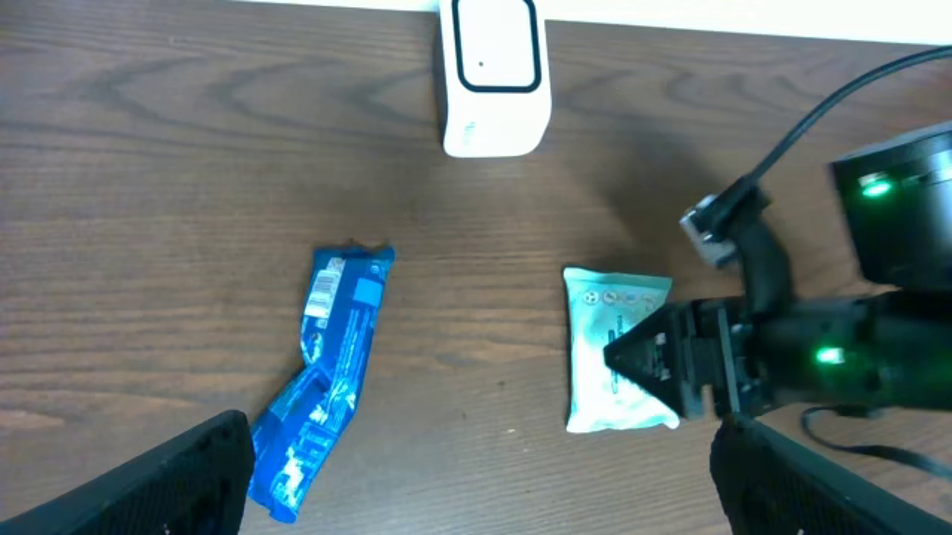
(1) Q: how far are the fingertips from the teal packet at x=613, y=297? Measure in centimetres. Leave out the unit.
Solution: 32.3
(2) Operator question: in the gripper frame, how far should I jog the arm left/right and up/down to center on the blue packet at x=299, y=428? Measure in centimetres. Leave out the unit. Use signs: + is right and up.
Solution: -11.4, -15.3
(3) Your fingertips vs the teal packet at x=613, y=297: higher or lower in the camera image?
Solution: lower
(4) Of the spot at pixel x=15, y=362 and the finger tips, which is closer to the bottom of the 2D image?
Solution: the finger tips
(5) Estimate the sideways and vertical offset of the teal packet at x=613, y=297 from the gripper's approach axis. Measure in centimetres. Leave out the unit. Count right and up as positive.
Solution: 11.0, -12.5
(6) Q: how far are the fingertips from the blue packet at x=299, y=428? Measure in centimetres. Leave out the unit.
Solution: 24.7
